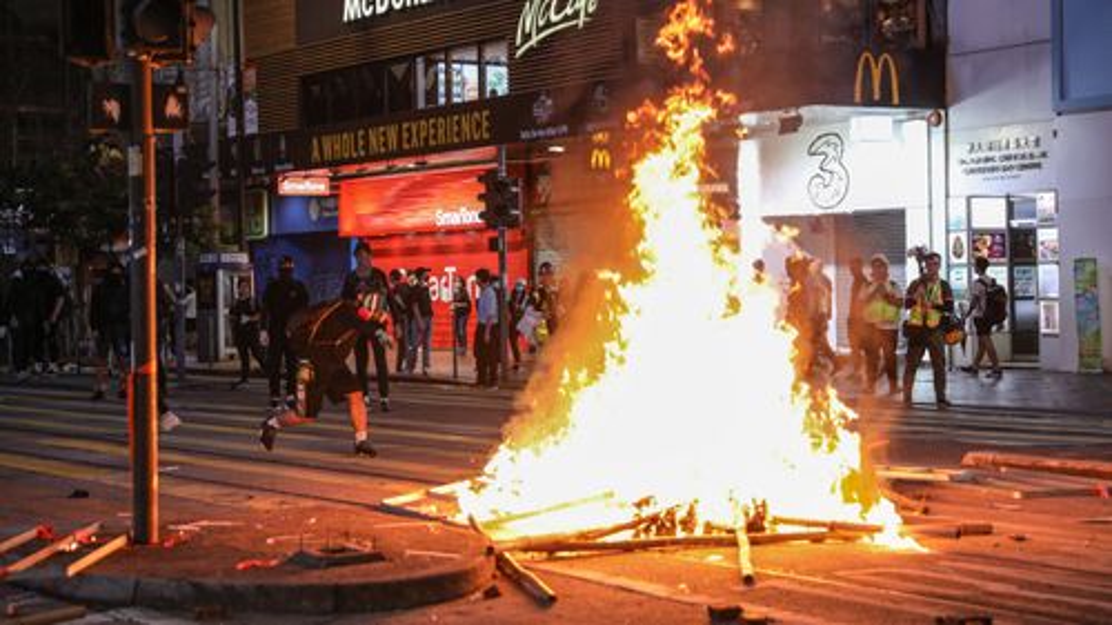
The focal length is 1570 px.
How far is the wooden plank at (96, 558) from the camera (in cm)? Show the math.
Edge pixels: (64, 574), (128, 537)
True size: about 38.0 cm
Size in the image = sqrt((128 - 64)^2 + (574 - 537)^2) = 74 px
Depth = focal length * true size / size in the image = 1570 * 38.0 / 74 = 806.2 cm
